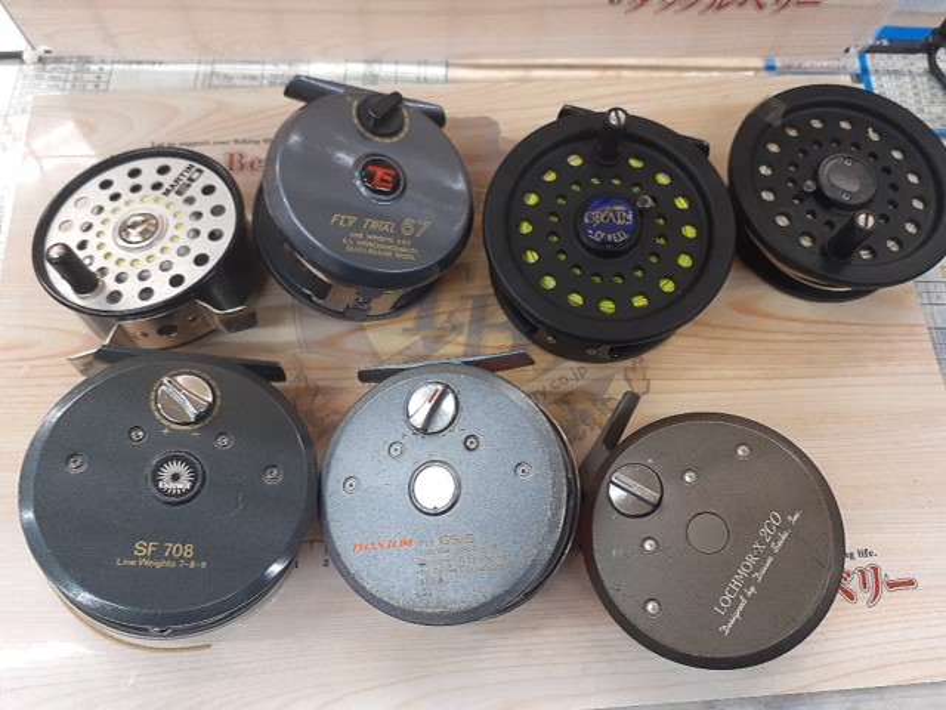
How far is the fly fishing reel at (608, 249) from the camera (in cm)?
26.8
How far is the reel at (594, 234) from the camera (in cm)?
26.8
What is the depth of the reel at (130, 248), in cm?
26.1
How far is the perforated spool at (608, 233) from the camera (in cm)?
26.8
